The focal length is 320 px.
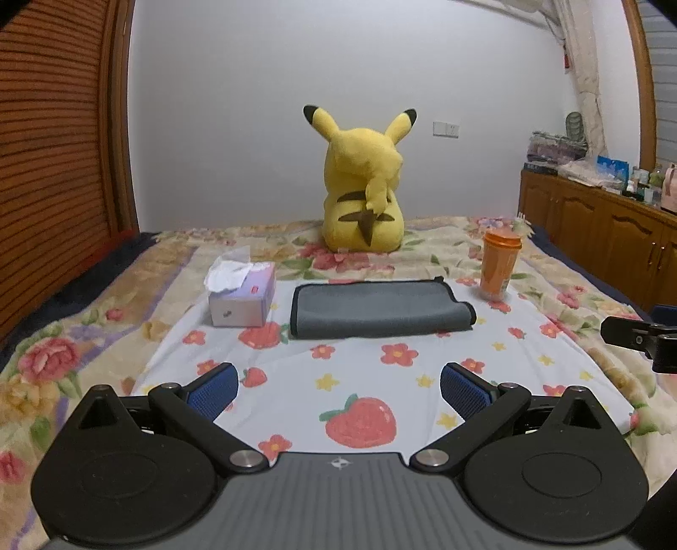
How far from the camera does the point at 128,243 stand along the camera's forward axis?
801 millimetres

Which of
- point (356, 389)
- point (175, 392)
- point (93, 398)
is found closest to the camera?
point (93, 398)

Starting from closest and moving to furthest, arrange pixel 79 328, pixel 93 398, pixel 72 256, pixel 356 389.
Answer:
pixel 93 398 → pixel 356 389 → pixel 79 328 → pixel 72 256

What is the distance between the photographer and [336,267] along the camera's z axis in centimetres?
78.8

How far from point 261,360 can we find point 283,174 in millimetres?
1530

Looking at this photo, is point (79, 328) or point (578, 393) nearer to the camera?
point (578, 393)

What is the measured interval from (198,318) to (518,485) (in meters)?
0.540

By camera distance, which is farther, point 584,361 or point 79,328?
point 79,328

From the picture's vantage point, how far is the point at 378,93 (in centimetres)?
154.4

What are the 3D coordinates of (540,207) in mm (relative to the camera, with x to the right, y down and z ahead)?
(1251, -541, 1637)

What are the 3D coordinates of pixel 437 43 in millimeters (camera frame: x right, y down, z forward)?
(581, -1515, 1397)

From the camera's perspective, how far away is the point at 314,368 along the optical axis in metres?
0.406

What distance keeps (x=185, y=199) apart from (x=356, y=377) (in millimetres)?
1781

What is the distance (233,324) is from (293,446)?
0.850 feet

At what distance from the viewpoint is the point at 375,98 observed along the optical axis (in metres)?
1.557

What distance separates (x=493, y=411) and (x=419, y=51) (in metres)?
2.043

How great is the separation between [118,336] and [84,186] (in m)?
0.517

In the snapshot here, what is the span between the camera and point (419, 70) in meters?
1.482

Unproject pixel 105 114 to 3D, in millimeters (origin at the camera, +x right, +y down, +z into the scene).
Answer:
(-715, -542, 629)

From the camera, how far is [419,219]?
1149mm

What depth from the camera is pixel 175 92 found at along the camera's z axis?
1.397 m

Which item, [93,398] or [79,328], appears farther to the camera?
[79,328]

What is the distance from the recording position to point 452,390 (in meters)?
0.126
